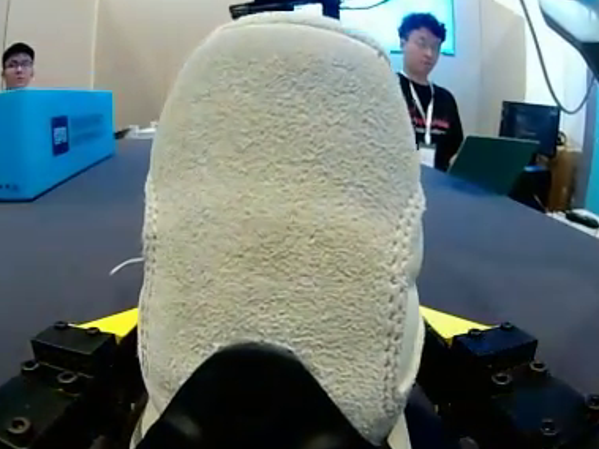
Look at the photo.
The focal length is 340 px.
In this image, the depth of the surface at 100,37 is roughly 2.05 m.
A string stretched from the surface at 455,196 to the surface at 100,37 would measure 2.86 m.
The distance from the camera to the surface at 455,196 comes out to 0.42 m.
